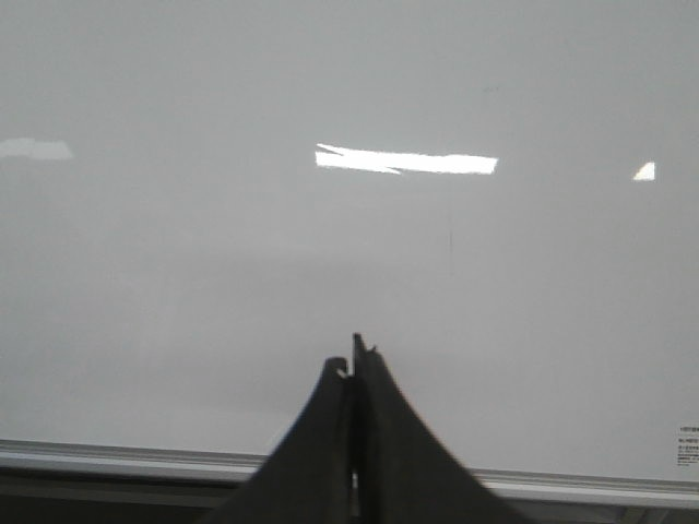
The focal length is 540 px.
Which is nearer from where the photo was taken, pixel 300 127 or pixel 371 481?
pixel 371 481

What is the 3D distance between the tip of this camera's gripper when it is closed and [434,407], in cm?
26.8

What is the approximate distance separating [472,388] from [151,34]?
1.032 feet

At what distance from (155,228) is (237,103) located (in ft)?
0.32

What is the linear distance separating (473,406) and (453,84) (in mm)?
213

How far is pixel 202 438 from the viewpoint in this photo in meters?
0.37

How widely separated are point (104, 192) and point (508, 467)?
1.077 feet

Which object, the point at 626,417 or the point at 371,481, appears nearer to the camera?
the point at 371,481

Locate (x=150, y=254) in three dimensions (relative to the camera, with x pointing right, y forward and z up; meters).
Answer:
(-0.129, 0.356, -0.004)

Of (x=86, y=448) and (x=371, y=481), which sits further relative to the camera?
(x=86, y=448)

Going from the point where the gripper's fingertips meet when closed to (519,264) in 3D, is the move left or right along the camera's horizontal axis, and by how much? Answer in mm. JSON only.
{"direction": "right", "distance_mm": 111}

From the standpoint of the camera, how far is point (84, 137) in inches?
13.84

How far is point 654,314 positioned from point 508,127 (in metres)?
0.16

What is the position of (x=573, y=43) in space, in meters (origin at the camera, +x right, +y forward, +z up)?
(0.142, 0.338, 0.129)

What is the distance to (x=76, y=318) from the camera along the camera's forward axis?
36.1cm

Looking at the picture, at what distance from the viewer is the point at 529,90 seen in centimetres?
34.1

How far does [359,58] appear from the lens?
1.126 ft

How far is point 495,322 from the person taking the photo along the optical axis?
1.173 ft

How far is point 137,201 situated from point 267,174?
0.285 feet

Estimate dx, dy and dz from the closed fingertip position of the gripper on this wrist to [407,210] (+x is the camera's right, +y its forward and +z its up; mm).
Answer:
(37, 233, 57)

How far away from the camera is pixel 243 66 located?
13.72 inches

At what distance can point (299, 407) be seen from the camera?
1.211 feet

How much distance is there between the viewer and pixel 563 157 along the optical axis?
1.132 feet

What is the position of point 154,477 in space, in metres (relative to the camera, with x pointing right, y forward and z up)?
(-0.133, 0.377, -0.159)

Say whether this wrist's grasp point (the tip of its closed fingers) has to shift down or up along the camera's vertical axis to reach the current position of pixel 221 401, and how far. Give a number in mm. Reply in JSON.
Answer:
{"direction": "down", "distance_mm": 72}
